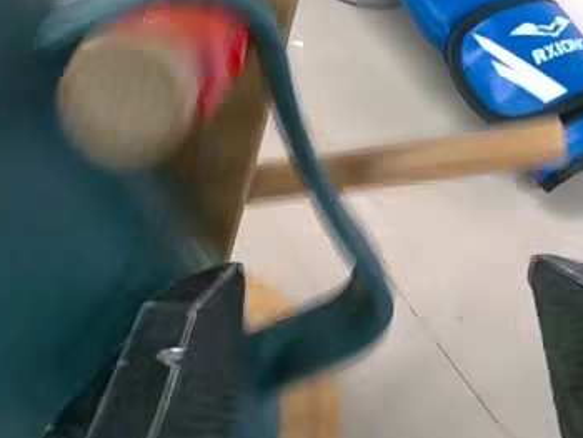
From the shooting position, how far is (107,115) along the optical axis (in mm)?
78

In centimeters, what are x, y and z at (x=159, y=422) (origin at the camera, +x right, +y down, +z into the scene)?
(-1.3, 1.9, 6.3)

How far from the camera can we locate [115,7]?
0.079 metres

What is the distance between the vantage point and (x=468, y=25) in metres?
0.297

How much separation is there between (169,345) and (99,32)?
37mm

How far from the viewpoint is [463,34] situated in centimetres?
29.7

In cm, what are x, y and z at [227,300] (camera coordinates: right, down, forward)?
(-0.9, 1.1, 9.2)

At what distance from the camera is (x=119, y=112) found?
0.255 feet

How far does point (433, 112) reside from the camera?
323 millimetres

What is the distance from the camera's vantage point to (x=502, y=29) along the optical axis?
292mm

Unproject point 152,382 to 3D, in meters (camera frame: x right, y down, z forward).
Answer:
(-0.014, 0.017, 0.067)

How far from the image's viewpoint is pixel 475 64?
29.5 cm

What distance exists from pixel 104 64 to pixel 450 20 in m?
0.258

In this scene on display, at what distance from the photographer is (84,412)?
0.226ft
